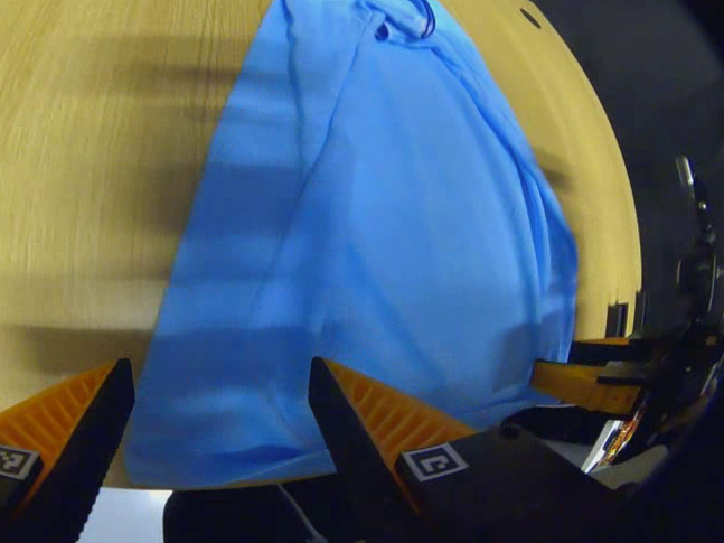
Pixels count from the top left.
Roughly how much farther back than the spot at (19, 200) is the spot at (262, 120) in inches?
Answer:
2.8
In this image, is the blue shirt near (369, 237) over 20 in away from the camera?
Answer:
no
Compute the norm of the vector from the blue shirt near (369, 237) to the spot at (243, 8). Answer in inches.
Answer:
8.6
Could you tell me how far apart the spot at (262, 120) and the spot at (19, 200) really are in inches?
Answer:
6.0
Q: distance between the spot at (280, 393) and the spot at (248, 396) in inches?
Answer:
0.7
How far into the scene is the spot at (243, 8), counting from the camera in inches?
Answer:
7.6
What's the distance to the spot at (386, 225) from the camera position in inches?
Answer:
8.7
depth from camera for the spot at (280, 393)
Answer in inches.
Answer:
7.2
